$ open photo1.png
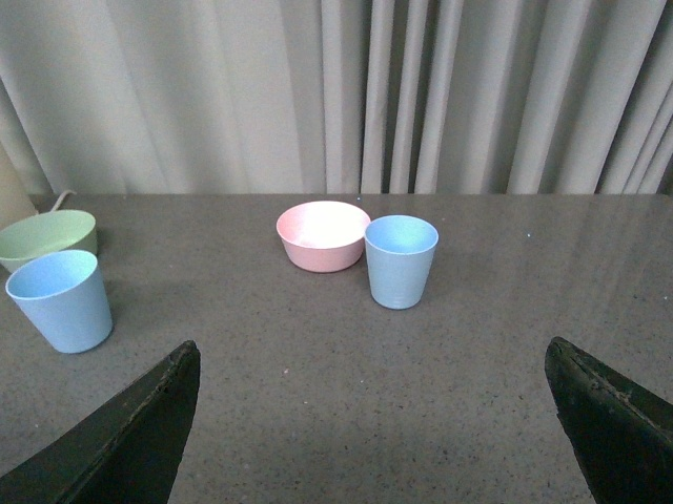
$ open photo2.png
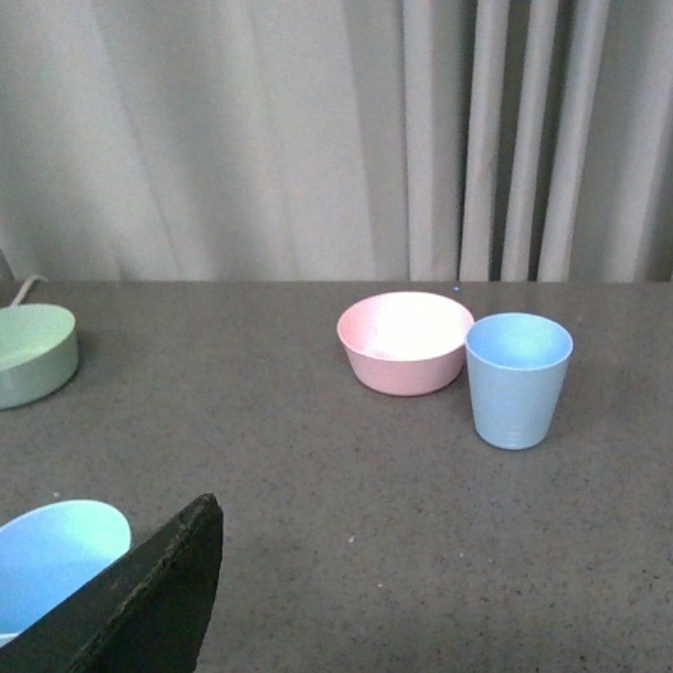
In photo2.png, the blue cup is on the right.
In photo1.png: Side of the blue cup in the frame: left.
